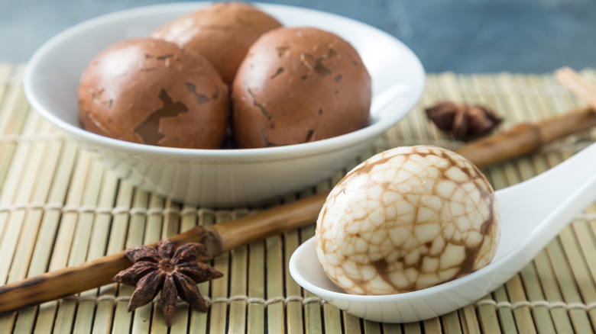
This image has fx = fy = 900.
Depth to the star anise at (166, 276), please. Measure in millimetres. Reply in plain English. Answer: The image puts the star anise at (166, 276) at a depth of 260 mm.
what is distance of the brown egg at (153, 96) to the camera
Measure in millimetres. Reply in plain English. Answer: The distance between the lens and the brown egg at (153, 96) is 276 mm.
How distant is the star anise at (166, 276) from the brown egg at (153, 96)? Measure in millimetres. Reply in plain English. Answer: Measured point to point, the brown egg at (153, 96) and the star anise at (166, 276) are 56 mm apart.
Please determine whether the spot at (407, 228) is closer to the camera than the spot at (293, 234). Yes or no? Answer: Yes.
